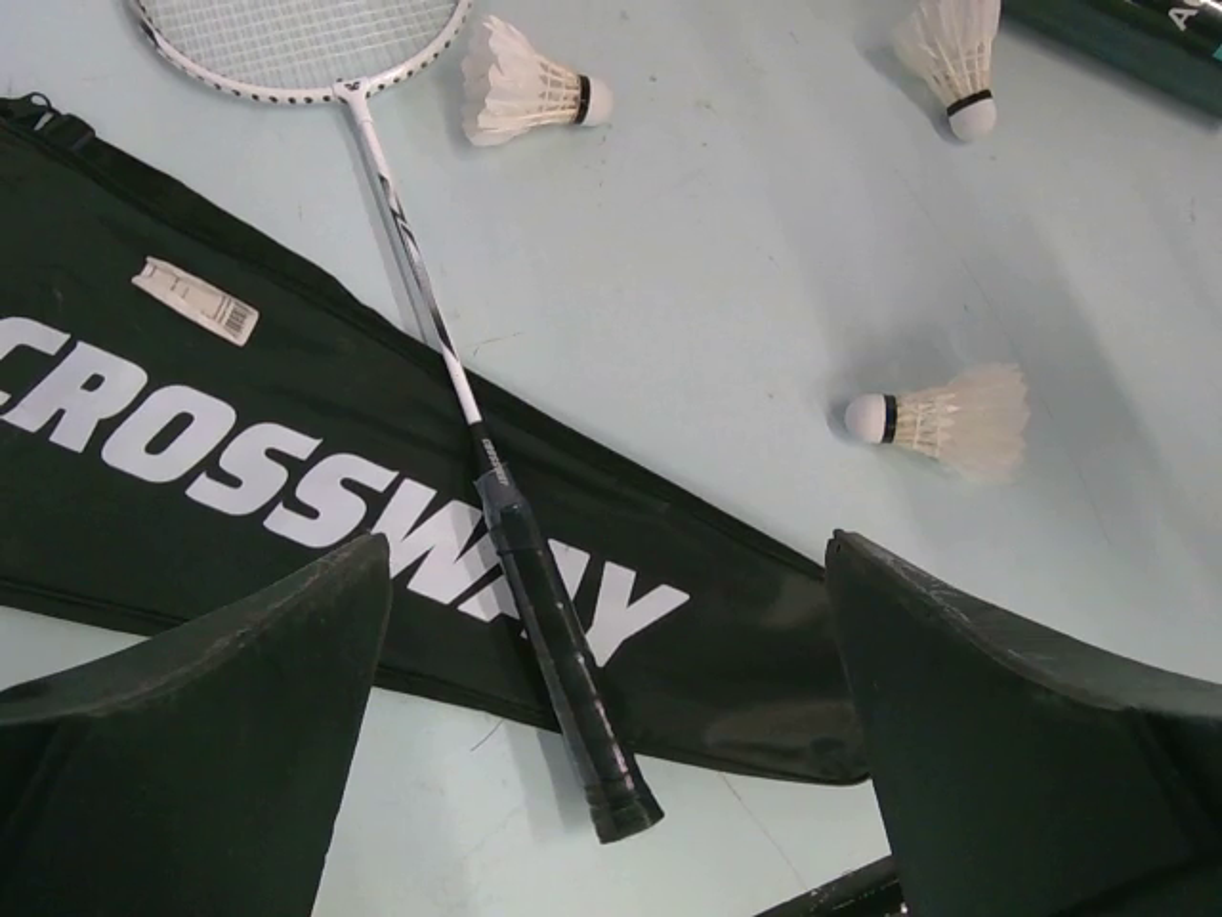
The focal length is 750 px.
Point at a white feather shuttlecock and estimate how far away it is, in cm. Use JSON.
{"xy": [520, 90], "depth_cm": 40.0}
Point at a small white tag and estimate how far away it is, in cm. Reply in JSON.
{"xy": [193, 297], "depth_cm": 37.2}
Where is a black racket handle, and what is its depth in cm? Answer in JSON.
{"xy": [621, 801], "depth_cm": 31.8}
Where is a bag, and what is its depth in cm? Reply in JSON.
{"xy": [214, 419], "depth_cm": 36.7}
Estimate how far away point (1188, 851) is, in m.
0.060
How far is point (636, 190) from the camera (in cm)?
43.9
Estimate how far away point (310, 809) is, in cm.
11.0
